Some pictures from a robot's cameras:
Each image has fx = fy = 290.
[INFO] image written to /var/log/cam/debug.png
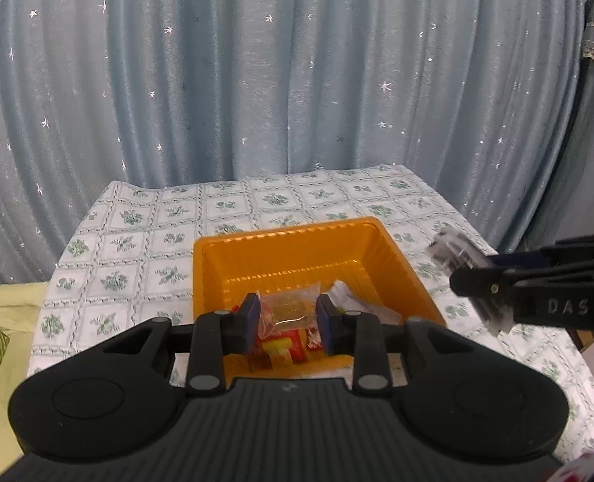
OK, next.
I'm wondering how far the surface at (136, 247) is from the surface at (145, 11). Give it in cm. around 47.3 centimetres
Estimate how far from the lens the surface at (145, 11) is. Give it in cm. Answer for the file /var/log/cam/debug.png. around 37.1 centimetres
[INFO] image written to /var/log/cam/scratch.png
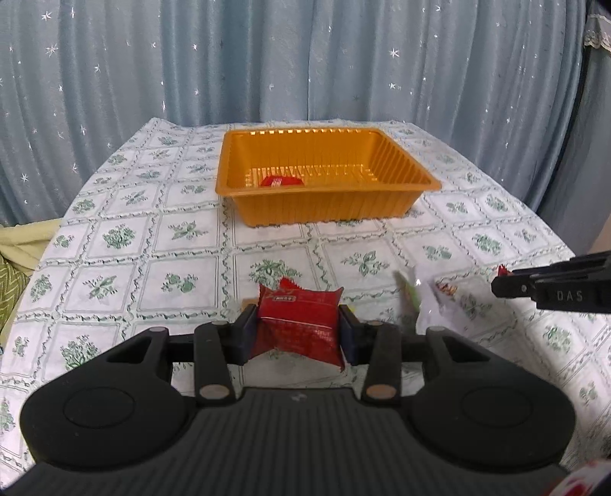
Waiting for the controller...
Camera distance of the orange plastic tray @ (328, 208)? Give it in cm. around 33.8 centimetres
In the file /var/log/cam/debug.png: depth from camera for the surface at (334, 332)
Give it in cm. around 10.1 centimetres
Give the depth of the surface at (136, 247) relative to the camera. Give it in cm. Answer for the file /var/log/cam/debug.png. around 44.9 centimetres
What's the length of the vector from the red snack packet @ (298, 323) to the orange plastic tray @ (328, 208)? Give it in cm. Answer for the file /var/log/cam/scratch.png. around 22.3 centimetres
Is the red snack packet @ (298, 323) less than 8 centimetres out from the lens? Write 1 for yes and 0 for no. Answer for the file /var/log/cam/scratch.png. 0
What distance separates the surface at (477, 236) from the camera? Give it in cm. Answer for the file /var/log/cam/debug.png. around 50.8 centimetres
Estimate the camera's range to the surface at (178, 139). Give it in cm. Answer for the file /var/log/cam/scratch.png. around 60.1 centimetres
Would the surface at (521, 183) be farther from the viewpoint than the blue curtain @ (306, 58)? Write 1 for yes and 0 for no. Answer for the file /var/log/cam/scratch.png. 1
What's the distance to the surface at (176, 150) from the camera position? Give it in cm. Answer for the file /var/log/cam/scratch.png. around 53.7 centimetres
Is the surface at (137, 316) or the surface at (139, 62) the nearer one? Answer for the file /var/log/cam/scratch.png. the surface at (137, 316)
